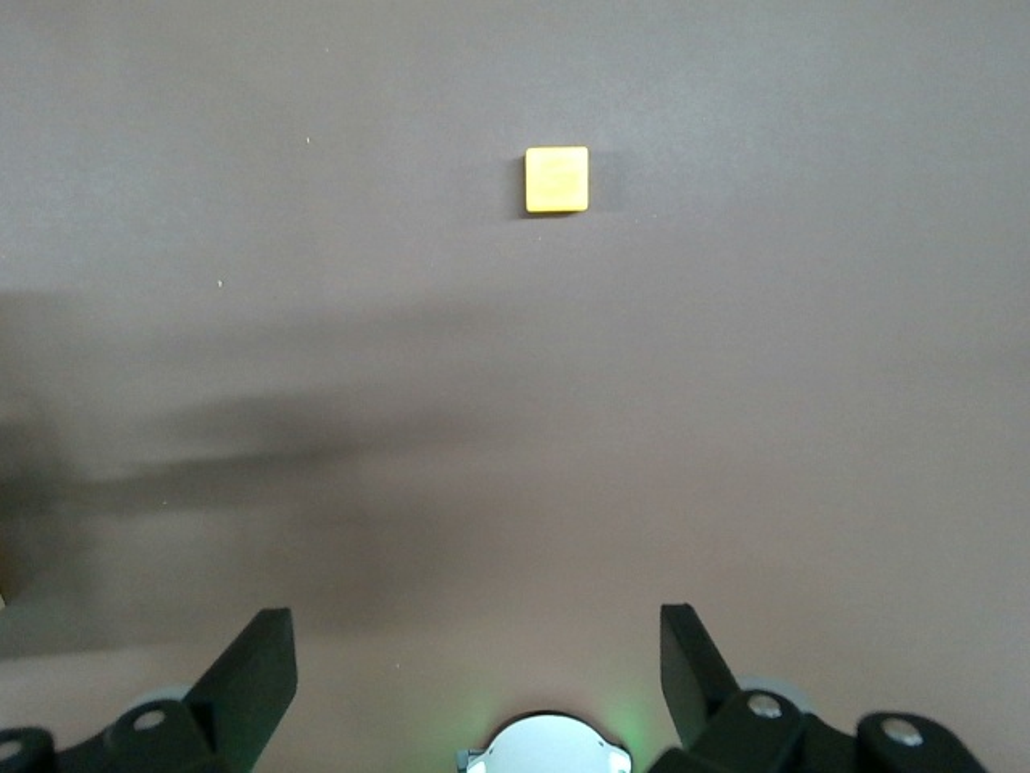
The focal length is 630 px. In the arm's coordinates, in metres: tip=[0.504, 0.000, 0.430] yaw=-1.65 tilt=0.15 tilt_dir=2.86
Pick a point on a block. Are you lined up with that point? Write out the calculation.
Block: at (556, 169)
Where the gripper would land: (516, 330)
Offset right in the image ≈ 0.036 m
Offset up in the image ≈ 0.140 m
Image right, in the arm's axes = (cos(yaw), sin(yaw)) = (cos(-1.65), sin(-1.65)) = (-0.079, -0.997)
Image up, in the arm's axes = (-sin(yaw), cos(yaw)) = (0.997, -0.079)
Move = offset right · image right + offset up · image up = 0.036 · (-0.079, -0.997) + 0.140 · (0.997, -0.079) = (0.137, -0.047) m
Goal = tip + move = (0.504, 0.000) + (0.137, -0.047) = (0.641, -0.047) m
Length of the move = √(0.137² + (-0.047)²) = 0.145 m
Lined up (within 0.02 m)? 0.145 ≥ 0.02, so no
